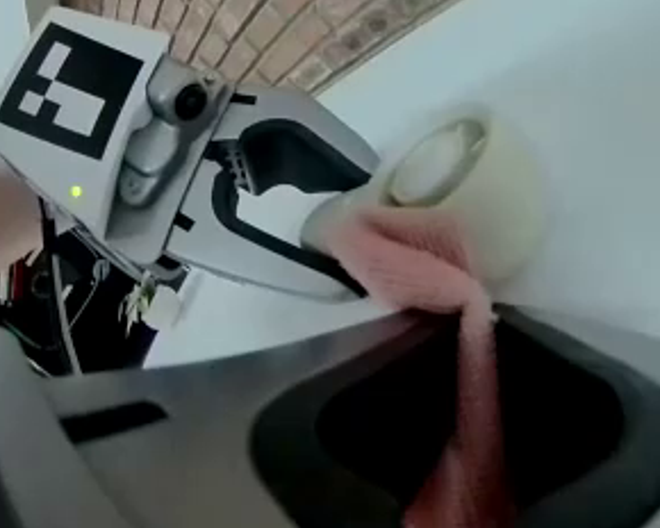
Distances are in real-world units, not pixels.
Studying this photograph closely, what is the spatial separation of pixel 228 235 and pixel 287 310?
0.329ft

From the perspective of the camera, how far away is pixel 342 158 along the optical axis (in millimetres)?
189

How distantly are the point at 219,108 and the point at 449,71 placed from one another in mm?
189

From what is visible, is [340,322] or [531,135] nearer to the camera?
[531,135]

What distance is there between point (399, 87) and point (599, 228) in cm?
28.0

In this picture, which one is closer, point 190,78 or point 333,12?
point 190,78

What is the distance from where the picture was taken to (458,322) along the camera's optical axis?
102 mm

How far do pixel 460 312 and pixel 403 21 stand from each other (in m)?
0.454

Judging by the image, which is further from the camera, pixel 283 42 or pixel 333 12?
pixel 283 42

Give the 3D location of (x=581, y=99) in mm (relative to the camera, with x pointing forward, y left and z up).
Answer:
(121, -118, 74)

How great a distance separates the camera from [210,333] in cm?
38.5

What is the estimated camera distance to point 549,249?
0.378 ft

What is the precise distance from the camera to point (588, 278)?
98 millimetres

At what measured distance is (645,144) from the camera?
0.087 meters

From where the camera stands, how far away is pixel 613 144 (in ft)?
0.328

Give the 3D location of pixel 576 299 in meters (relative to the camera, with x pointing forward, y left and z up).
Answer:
(0.100, -0.079, -0.018)

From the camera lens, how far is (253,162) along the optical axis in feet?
0.689
